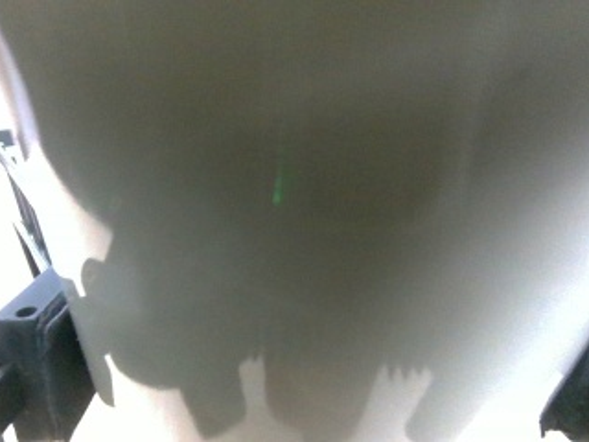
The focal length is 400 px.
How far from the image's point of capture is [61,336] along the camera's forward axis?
2.53 inches

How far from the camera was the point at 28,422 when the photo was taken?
2.49 inches

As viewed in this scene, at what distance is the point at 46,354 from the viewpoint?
0.200 feet

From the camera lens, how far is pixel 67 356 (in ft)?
0.22
